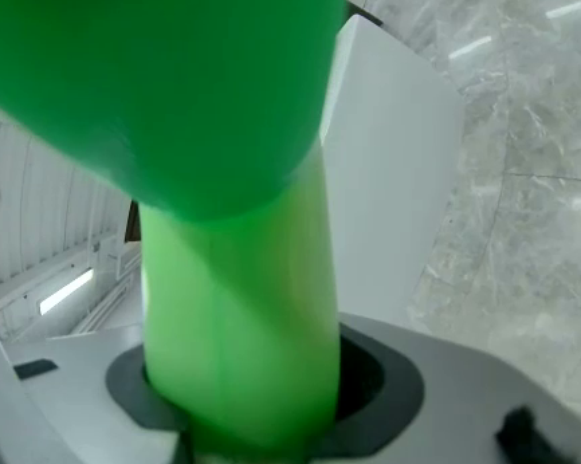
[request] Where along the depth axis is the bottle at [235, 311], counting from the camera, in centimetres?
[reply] 4.8 centimetres.
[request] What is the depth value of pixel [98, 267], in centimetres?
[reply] 287.1 centimetres.
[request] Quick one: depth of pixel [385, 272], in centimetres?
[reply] 68.7 centimetres.
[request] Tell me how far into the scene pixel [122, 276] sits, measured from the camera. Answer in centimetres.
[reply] 371.3 centimetres.
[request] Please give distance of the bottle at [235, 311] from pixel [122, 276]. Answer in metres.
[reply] 5.373 metres.
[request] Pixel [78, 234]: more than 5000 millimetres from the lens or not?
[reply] No.
